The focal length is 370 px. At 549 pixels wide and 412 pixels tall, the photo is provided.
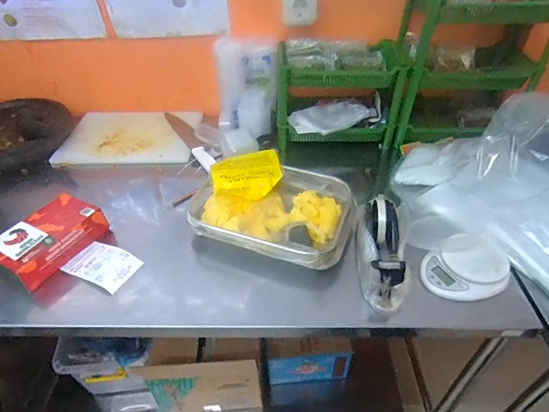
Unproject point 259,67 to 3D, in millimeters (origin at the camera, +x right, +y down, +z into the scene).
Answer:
(-38, -344, 919)

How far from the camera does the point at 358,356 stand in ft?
3.891

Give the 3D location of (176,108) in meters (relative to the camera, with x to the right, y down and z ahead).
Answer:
(-0.283, -0.283, 1.071)

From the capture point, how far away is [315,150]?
3.234 ft

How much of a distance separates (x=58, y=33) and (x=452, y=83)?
0.992 m

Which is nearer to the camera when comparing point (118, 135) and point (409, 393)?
point (118, 135)

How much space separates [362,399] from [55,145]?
1.160m

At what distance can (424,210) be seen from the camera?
0.757 m

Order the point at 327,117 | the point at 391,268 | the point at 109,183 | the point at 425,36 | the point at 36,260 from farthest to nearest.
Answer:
1. the point at 109,183
2. the point at 327,117
3. the point at 425,36
4. the point at 36,260
5. the point at 391,268

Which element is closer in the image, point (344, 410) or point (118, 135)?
point (118, 135)

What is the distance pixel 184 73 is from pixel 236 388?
35.47 inches

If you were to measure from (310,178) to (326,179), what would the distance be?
32 mm

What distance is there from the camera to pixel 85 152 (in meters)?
0.928

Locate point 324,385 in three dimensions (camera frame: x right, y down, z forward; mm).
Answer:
(160, 575, 1178)

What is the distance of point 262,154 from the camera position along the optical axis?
78.8cm

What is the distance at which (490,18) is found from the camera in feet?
2.618

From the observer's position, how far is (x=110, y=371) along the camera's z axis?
1.036 metres

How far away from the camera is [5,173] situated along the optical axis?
2.841ft

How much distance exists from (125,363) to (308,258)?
0.697m

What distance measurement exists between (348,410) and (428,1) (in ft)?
3.758

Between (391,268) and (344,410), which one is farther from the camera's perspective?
(344,410)

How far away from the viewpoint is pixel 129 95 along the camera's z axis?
1.051m

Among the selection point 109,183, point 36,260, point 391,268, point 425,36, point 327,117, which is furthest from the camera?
point 109,183
